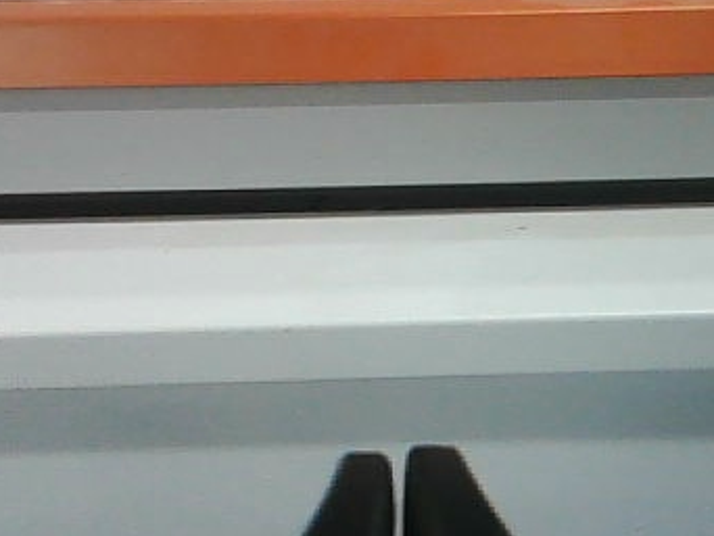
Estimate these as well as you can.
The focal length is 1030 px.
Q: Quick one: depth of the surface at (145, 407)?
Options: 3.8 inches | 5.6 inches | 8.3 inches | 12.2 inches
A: 12.2 inches
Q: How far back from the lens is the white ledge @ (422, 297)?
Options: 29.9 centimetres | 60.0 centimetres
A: 29.9 centimetres
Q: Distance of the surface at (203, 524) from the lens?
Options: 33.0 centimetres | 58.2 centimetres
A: 33.0 centimetres
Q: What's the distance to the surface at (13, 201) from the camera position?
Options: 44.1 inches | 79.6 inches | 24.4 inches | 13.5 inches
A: 13.5 inches
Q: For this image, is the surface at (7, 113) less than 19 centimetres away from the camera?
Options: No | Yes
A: No
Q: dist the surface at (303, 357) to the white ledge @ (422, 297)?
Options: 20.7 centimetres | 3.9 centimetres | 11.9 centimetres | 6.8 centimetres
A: 3.9 centimetres
